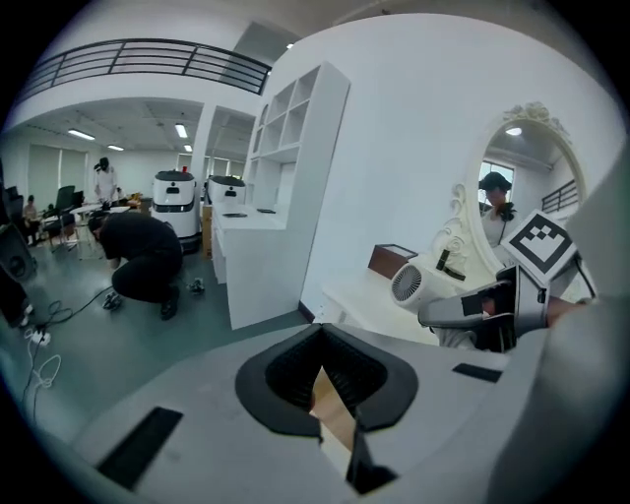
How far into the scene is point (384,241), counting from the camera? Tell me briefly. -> Looks like 69.4 cm.
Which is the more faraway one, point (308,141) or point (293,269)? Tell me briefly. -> The farther one is point (293,269).
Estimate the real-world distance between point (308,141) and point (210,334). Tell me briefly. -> approx 137.9 cm
